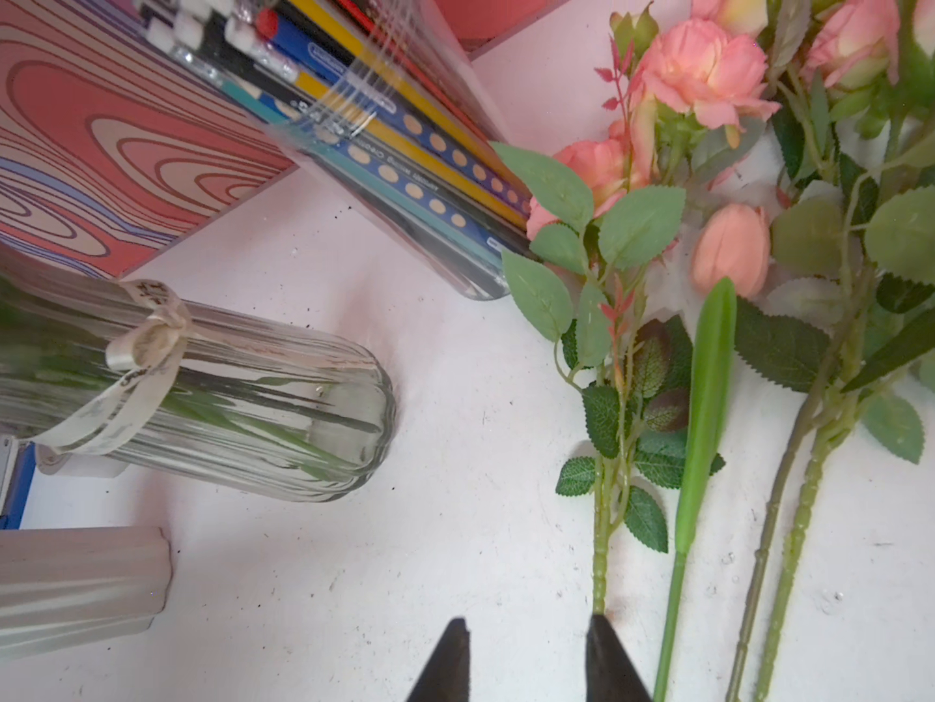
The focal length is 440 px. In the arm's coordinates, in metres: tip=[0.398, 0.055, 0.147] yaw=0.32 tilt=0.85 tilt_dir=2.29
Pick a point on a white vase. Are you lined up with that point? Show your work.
White vase: pixel (24, 590)
Spot straight below the gripper: (644, 582)
Gap right in the picture ≈ -0.400 m
Gap up in the picture ≈ -0.019 m
Picture right, in the arm's axes = (cos(yaw), sin(yaw)) = (cos(0.32), sin(0.32)) = (0.949, 0.315)
Picture up, in the arm's axes = (-sin(yaw), cos(yaw)) = (-0.315, 0.949)
Move = gap right × picture right + gap up × picture up = -0.400 × (0.949, 0.315) + (-0.019) × (-0.315, 0.949) = (-0.374, -0.144) m
New position = tip + move = (0.398, 0.055) + (-0.374, -0.144) = (0.024, -0.089) m
Length of the move = √((-0.374)² + (-0.144)²) = 0.401 m
Lined up (within 0.02 m)? 0.401 ≥ 0.02, so no
